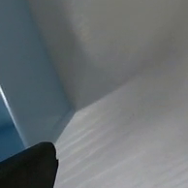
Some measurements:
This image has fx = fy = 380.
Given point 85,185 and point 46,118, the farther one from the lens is point 85,185.
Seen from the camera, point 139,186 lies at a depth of 227 mm.
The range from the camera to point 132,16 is 203 mm.
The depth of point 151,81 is 210 mm.
